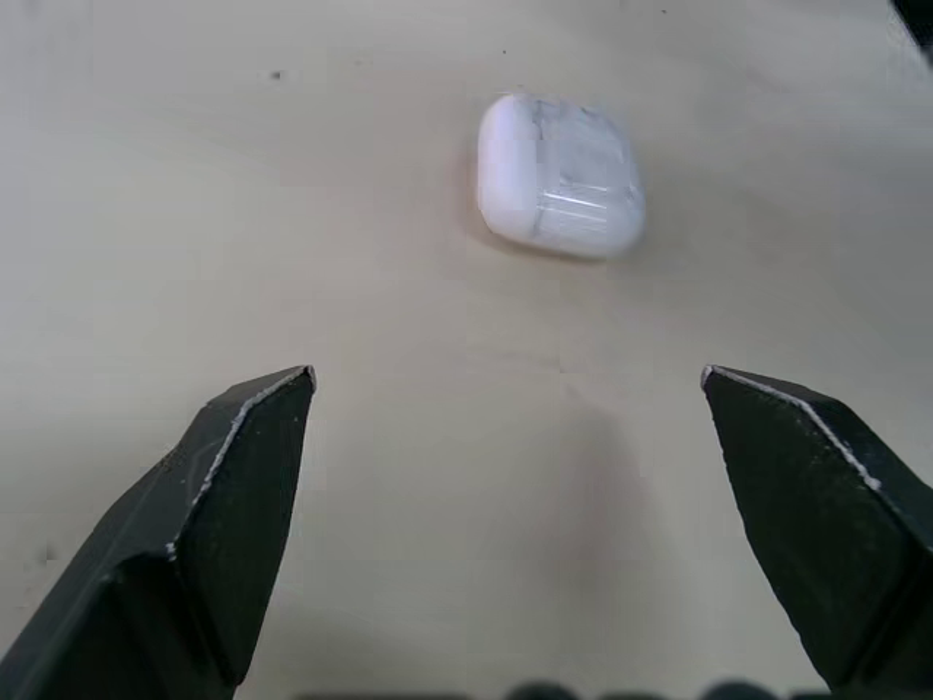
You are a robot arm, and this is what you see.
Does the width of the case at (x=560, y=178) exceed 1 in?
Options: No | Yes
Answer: Yes
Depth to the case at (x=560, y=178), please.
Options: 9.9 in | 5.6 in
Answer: 5.6 in
